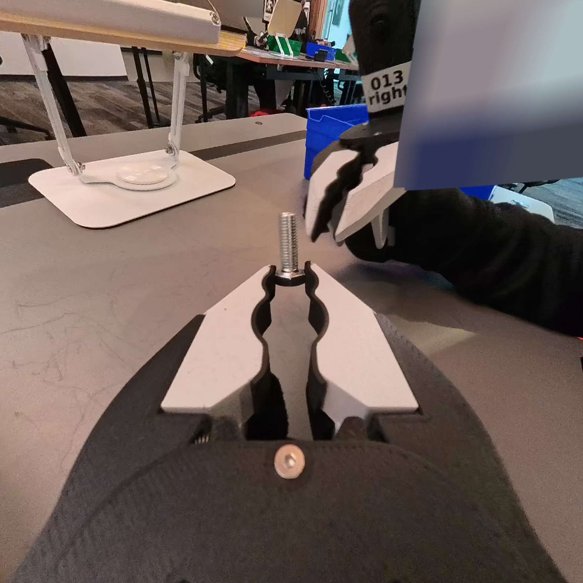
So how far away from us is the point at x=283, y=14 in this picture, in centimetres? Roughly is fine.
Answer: 200 centimetres
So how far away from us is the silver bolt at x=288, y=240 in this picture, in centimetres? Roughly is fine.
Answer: 13 centimetres
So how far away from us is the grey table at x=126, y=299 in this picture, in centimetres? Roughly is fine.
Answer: 21 centimetres
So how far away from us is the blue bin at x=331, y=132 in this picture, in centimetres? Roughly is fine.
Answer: 37 centimetres
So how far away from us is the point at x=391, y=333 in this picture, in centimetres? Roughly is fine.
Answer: 9 centimetres
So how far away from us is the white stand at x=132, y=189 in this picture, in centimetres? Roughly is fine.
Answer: 32 centimetres
